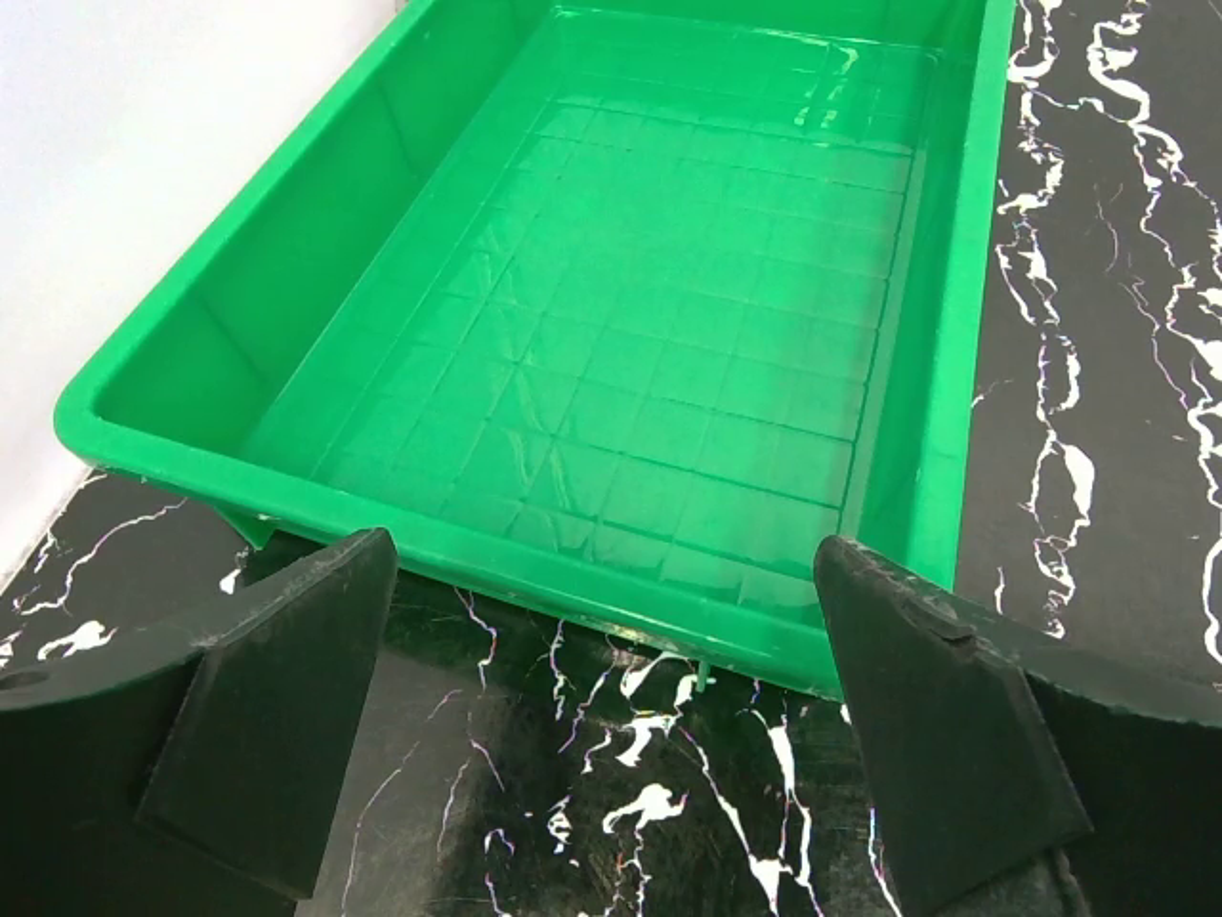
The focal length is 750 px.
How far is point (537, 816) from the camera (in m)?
0.20
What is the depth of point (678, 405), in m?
0.27
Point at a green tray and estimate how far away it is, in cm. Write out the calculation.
Position in the image: (174, 409)
Opposite edges: (171, 270), (974, 354)
Span in pixels = √((974 − 171)² + (354 − 270)²) = 807 px
Real span ≈ 24.7 cm
Depth = focal length × real span ÷ span in pixels = 750 × 24.7 ÷ 807 = 23.0 cm
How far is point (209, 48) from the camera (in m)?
0.34
